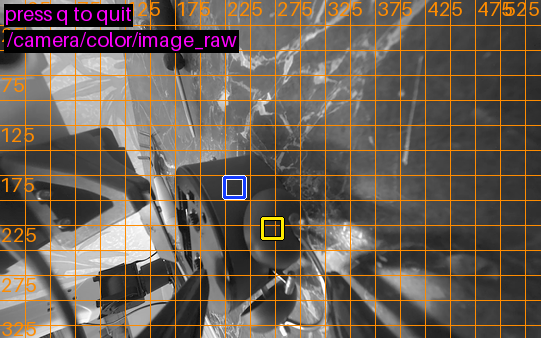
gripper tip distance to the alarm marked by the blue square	46 mm.
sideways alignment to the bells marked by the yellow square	Right: 3 mm.
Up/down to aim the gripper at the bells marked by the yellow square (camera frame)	Up.
